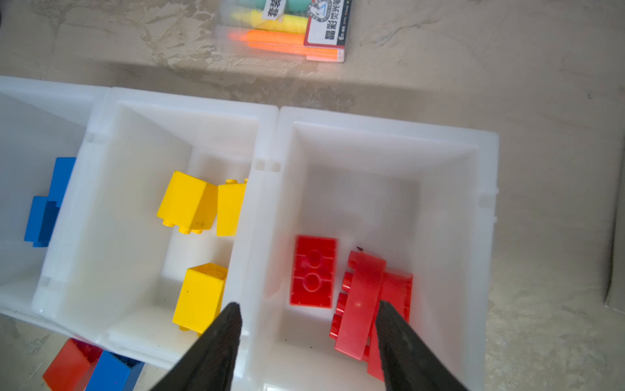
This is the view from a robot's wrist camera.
Prompt: If the blue block at (x=63, y=165) and the small yellow brick at (x=187, y=209) traded places in a tray, with the blue block at (x=63, y=165) moving to where the small yellow brick at (x=187, y=209) is, which way in the image would the blue block at (x=63, y=165) move, right or left?
Response: right

Prompt: Using only one horizontal arrow key, which one, right or left, walks a crosshair from the small yellow brick at (x=187, y=209) onto the blue block at (x=63, y=165)?
Response: left

